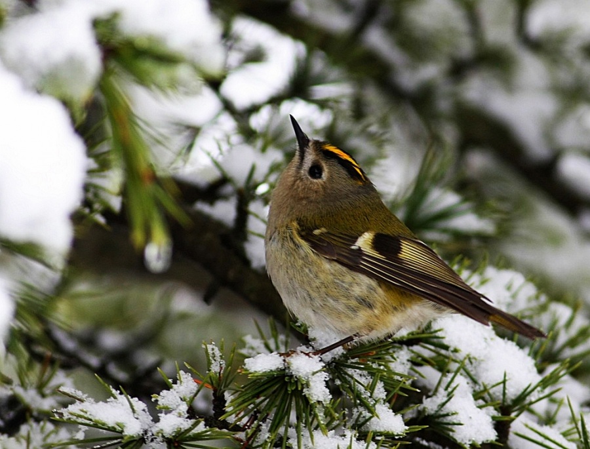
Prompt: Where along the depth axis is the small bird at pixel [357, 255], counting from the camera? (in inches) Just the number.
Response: 9

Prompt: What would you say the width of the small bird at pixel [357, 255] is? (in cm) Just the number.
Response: 3

